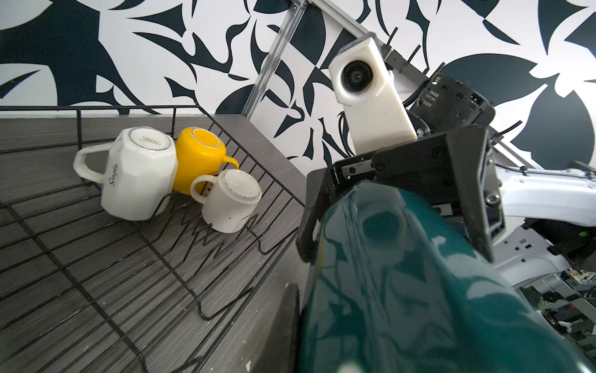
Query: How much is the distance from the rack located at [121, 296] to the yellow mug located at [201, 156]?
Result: about 20.4 centimetres
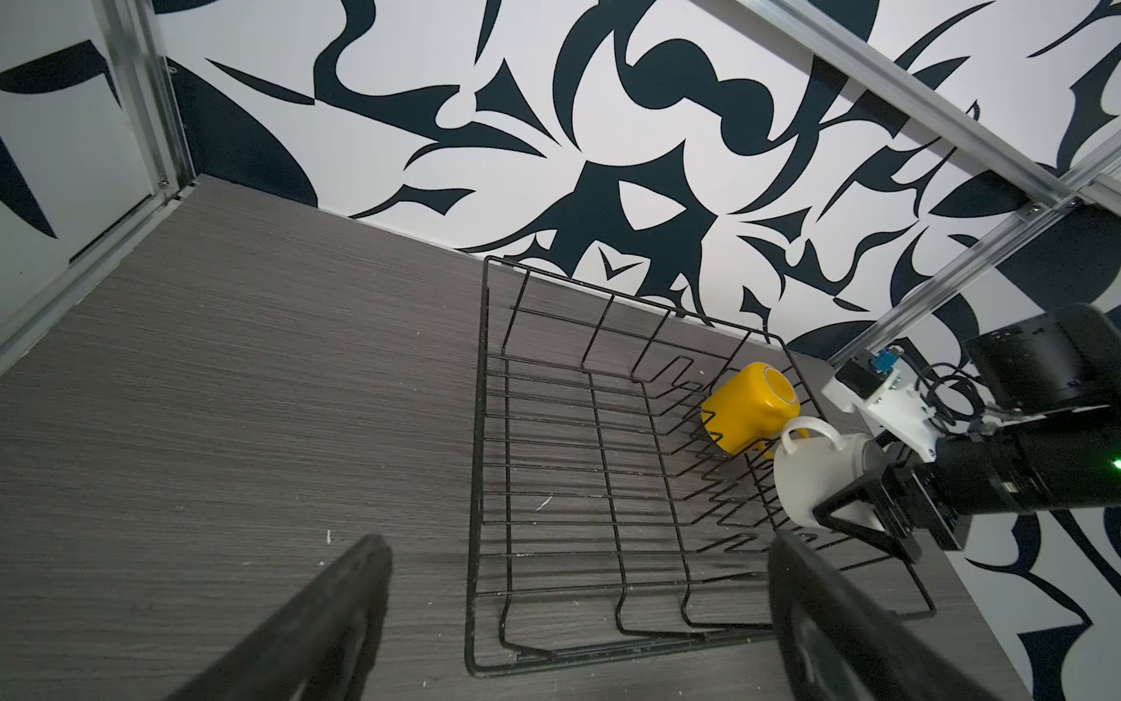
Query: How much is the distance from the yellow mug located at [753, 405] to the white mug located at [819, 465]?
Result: about 9.9 centimetres
